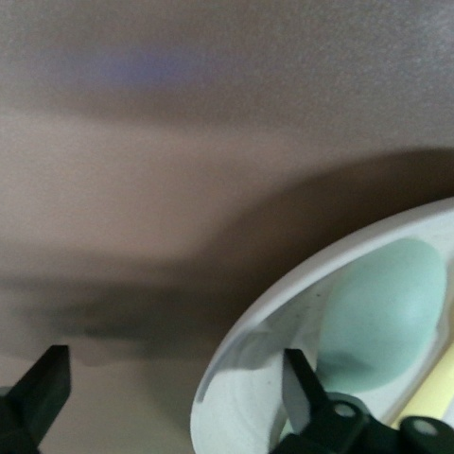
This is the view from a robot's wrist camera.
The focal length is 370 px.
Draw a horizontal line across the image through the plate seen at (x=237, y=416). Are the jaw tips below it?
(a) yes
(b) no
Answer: (b)
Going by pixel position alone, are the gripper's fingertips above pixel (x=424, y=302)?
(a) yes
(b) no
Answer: (b)
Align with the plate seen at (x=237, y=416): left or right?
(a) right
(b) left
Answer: (a)
